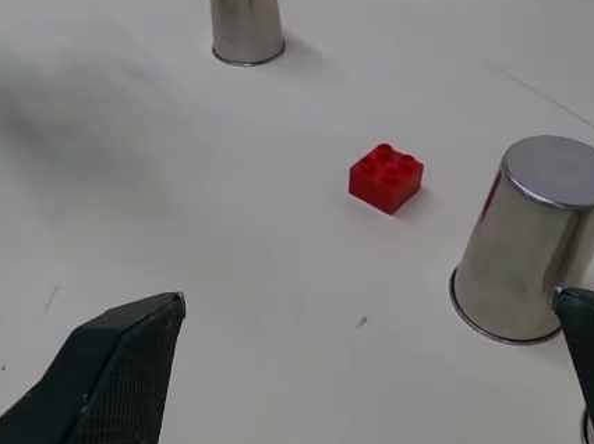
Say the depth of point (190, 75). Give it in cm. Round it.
42
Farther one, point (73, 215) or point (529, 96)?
point (529, 96)
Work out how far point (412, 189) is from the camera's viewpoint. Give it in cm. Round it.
32
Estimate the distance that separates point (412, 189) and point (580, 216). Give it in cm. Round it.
12
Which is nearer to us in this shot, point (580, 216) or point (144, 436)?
point (144, 436)
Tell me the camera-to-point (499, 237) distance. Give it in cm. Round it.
22
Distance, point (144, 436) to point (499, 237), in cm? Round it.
18
